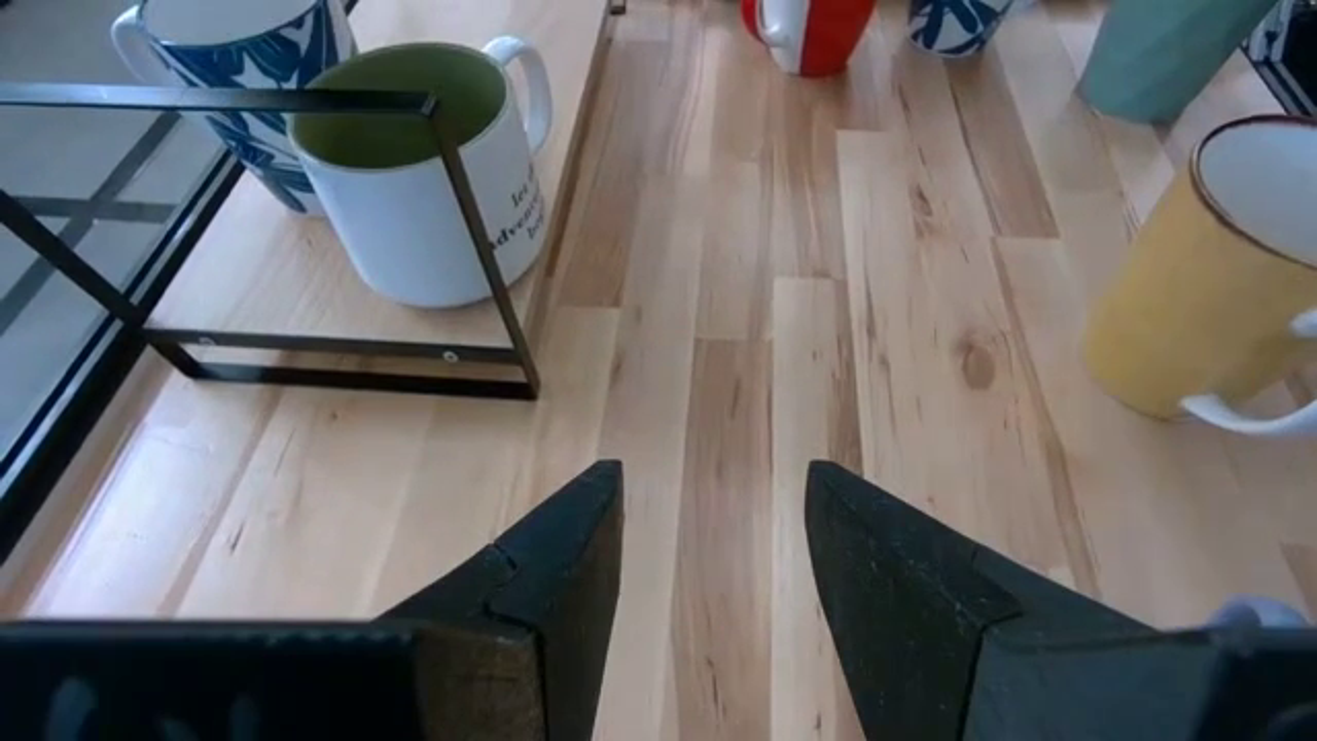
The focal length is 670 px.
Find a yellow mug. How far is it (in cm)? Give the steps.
Position in the image: (1200, 332)
Opposite edges: (1199, 145), (1199, 416)
Size in pixels = 416 - 145 = 271 px
Real size ≈ 12.1 cm
Distance from the camera = focal length * real size / size in pixels = 670 * 12.1 / 271 = 29.9 cm
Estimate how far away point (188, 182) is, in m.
1.861
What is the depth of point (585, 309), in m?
0.389
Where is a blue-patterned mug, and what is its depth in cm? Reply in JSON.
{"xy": [190, 42], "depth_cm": 29.6}
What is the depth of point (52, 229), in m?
1.770
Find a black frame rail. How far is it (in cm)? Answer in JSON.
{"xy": [38, 95], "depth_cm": 21.7}
